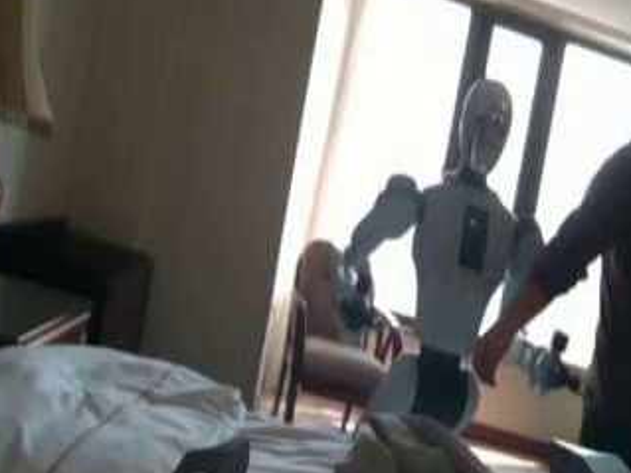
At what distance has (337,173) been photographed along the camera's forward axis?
14.752ft

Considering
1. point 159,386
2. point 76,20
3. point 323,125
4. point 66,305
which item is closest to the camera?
point 159,386

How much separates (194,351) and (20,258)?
1.070 meters

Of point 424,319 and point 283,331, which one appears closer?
point 424,319

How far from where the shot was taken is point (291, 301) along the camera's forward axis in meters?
3.687

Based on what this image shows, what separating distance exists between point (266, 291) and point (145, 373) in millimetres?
1950

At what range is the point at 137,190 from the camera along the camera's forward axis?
3445 mm

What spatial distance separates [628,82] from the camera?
15.288ft

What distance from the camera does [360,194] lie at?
4501 millimetres

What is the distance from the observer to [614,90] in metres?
4.674

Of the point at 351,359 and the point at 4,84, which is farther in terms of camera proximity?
the point at 351,359

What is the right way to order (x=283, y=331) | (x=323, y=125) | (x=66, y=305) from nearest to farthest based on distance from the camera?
(x=66, y=305) < (x=283, y=331) < (x=323, y=125)

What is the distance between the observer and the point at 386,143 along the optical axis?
14.975ft

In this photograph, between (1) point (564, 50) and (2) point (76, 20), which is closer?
(2) point (76, 20)

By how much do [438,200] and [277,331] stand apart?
1.932 metres

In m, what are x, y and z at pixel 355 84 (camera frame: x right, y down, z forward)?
(0.288, -0.804, 4.528)

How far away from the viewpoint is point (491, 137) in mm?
1865

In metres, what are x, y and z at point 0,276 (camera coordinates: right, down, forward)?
(-1.069, 0.102, 2.288)

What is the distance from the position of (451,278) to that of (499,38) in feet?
10.424

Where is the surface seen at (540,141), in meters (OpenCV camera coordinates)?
(1.696, -0.536, 4.704)

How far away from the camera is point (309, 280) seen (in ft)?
12.713

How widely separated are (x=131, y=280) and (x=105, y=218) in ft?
1.696

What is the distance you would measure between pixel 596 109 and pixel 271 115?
263.8cm
